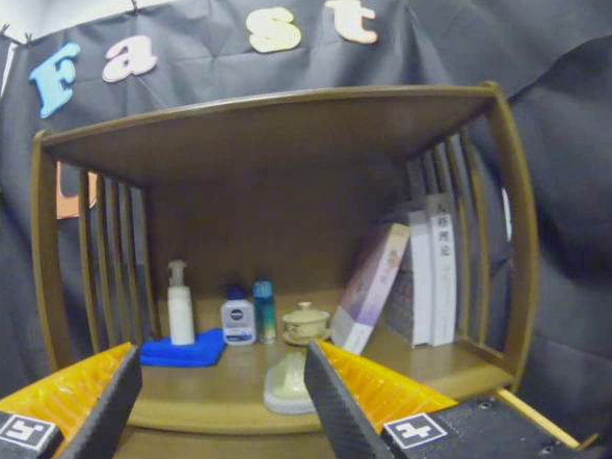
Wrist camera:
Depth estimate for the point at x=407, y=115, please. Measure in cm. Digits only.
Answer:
38.3
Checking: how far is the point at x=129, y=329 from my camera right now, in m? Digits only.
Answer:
0.473
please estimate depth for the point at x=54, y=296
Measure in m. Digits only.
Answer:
0.287
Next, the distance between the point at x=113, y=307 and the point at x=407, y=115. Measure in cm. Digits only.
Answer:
53.2
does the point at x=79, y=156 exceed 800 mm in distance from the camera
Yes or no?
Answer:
No.
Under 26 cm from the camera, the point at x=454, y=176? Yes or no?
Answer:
No.
